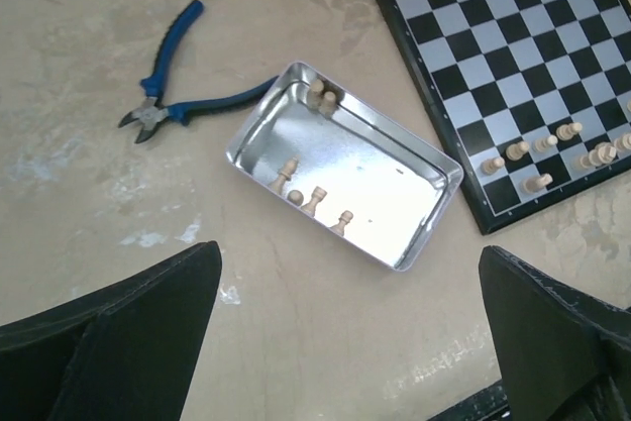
If this photo were printed on thin paper and viewed from the front, which side would the light tan pawn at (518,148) be on, left or right?
Right
Would nudging the camera rightward bring the light tan pawn closer to the middle of the view?
Yes
